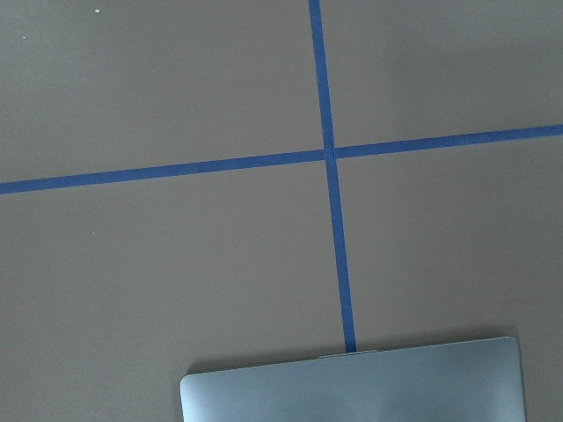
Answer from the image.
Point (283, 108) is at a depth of 371 mm.
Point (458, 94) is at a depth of 371 mm.
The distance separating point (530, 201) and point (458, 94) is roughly 118 mm.
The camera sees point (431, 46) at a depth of 370 mm.
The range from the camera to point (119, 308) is 375 mm.
